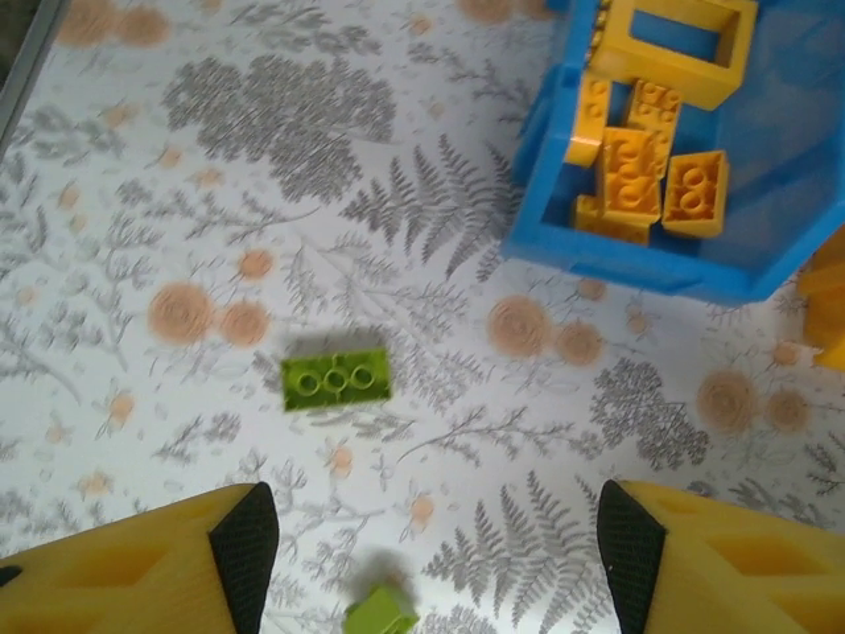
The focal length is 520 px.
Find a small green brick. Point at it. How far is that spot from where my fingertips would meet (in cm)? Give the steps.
Where the fingertips would meet: pixel (436, 506), depth ≈ 9.4 cm
Small green brick: pixel (345, 377), depth ≈ 30.4 cm
Ahead = object depth − fingertip depth = 30.4 − 9.4 = 21.0 cm
Right of the fingertips ≈ -5.0 cm
Down from the fingertips ≈ 0.1 cm
Distance = √(ahead² + right² + down²) = √(21.0² + (-5.0)² + 0.1²) = 21.6 cm
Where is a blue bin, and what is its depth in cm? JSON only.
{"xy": [779, 126], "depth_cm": 29.4}
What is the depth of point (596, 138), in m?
0.314
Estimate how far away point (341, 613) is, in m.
0.305
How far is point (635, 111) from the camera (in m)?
0.339
